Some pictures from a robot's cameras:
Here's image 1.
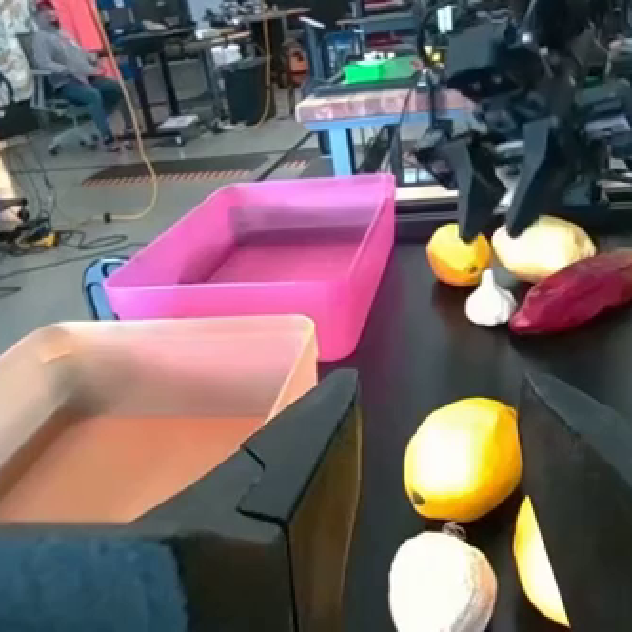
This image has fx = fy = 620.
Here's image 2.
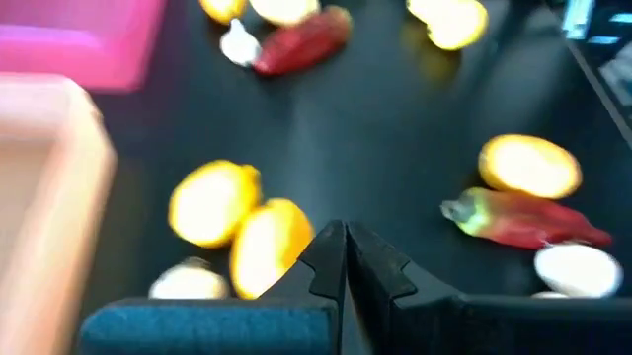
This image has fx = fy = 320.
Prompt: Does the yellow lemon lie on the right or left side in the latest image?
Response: right

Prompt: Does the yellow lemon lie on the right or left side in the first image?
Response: right

